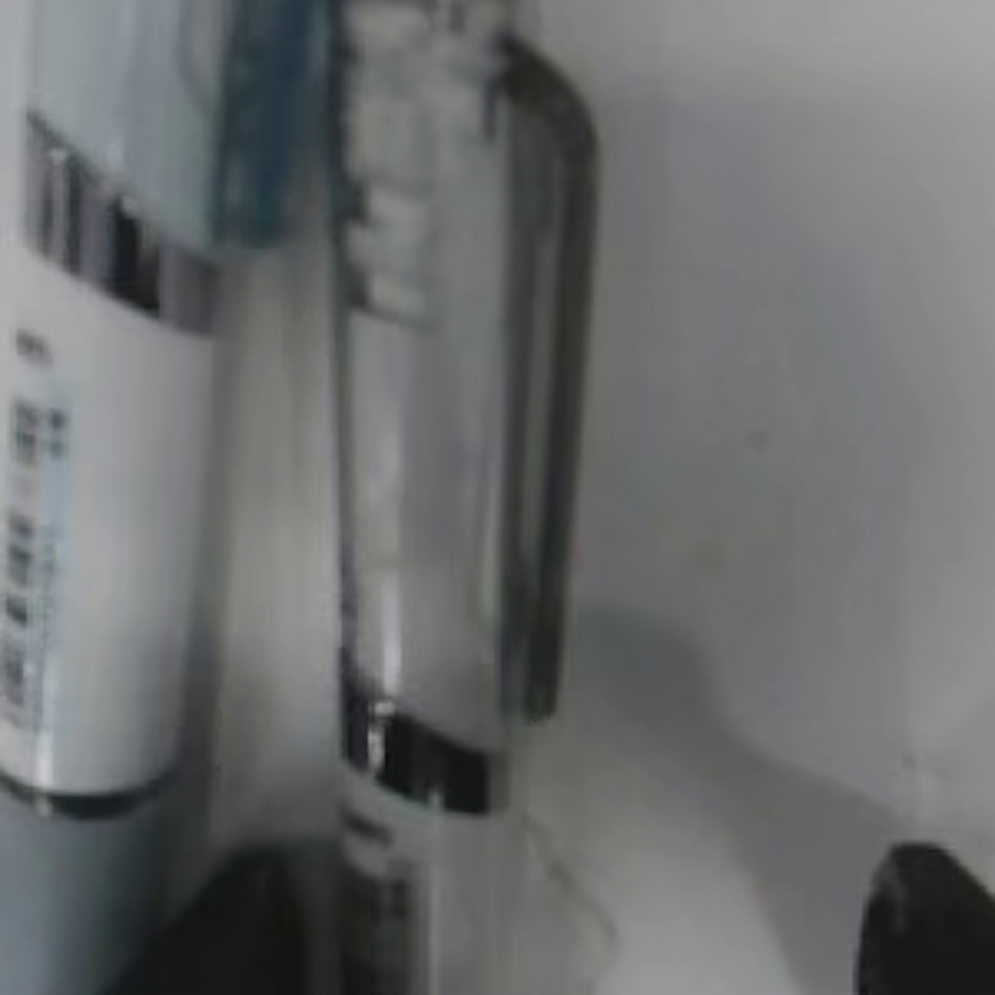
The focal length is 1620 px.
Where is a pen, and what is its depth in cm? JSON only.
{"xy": [462, 137], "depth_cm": 9.1}
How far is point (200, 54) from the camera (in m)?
0.089
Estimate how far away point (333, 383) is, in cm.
10.0
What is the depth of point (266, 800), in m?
0.113
